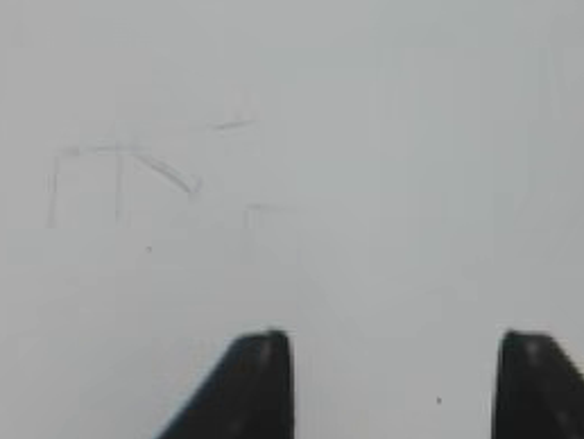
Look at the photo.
- The surface at column 381, row 59 vs the surface at column 485, row 347: is the first one farther from the camera?
- yes
- Where along the depth axis is the surface at column 361, row 367, counting from the camera (cm)?
- 38.2 cm
- Estimate how far from the lens the surface at column 139, row 240 is. In cm, please.
- 41.9 cm
- How far back from the lens is the surface at column 456, row 234 (cm)?
- 41.1 cm
- Give the 3D distance separating the surface at column 456, row 234 and the surface at column 381, row 59. In cm, please.
- 9.4 cm
- How far does the surface at column 510, row 89 lie from the point of view of this shot (cm)?
- 45.1 cm
